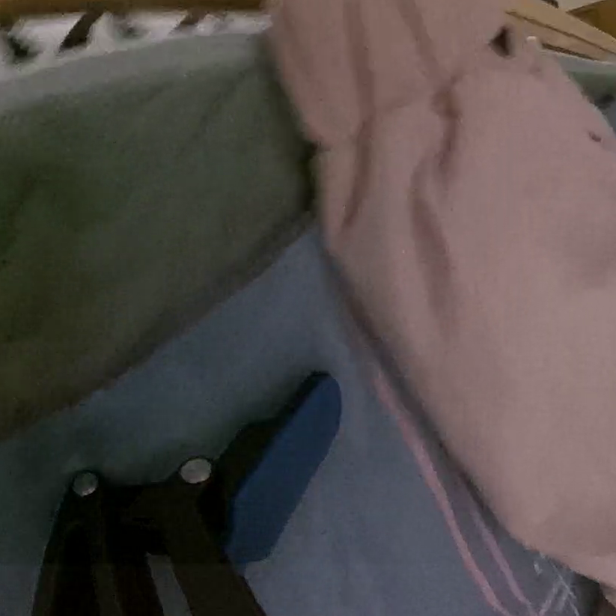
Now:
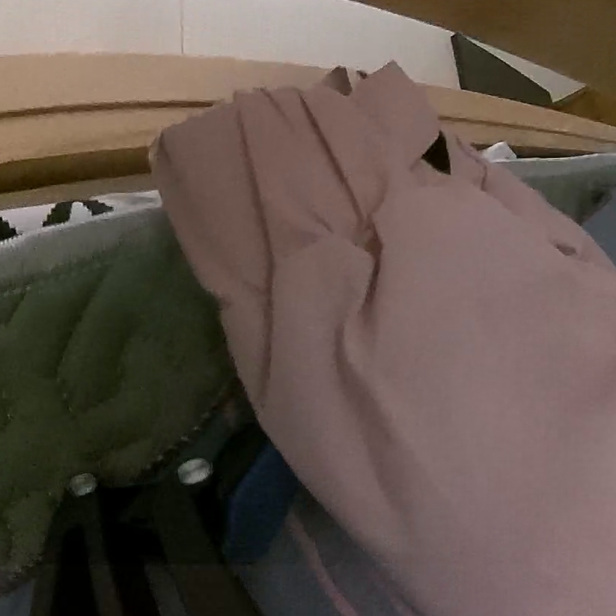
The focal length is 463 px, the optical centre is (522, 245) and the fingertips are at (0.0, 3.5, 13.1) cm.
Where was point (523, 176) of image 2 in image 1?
[564, 70]
